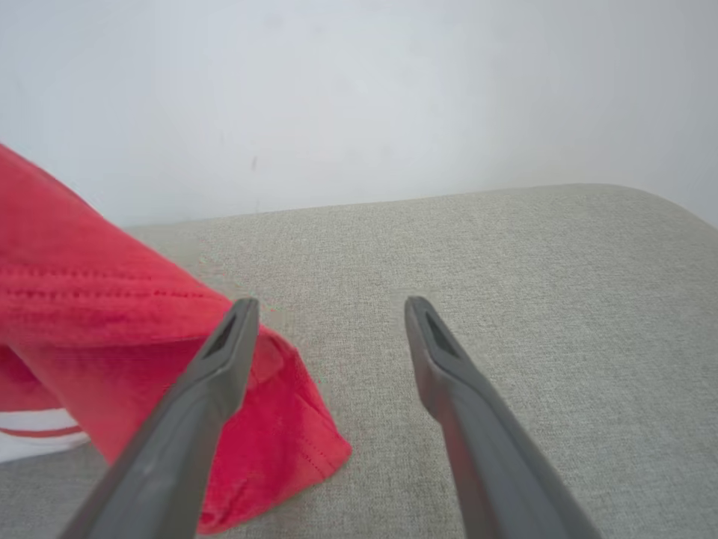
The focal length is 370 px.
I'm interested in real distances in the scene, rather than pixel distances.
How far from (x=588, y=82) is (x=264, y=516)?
1.706ft

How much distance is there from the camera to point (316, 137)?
0.45 metres

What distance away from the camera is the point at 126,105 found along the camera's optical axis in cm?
41.7

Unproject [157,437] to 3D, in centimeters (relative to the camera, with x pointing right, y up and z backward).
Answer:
(-3.6, -3.0, -6.2)

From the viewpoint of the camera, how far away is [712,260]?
256 millimetres

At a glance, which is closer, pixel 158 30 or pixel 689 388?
pixel 689 388

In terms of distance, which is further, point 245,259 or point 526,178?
point 526,178

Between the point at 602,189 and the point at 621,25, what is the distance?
0.20 metres

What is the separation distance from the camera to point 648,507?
13.6 cm

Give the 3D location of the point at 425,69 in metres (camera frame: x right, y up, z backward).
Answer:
(0.074, 0.225, -0.413)

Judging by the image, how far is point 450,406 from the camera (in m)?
0.07

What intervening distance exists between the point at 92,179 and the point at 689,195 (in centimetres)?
81.7

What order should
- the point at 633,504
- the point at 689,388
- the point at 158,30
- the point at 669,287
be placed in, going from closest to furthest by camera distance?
the point at 633,504, the point at 689,388, the point at 669,287, the point at 158,30

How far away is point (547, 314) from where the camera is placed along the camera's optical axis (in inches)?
8.44

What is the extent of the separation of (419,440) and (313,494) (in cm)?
4.9

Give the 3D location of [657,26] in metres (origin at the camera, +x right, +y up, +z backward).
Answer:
(0.325, 0.264, -0.393)

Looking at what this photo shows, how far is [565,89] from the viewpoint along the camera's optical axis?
430 mm

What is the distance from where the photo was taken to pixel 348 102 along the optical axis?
1.412 ft

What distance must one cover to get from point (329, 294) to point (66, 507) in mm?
163

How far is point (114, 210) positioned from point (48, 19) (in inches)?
9.12

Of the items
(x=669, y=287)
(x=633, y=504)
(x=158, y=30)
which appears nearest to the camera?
(x=633, y=504)

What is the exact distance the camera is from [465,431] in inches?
2.66

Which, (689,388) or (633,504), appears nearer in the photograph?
(633,504)
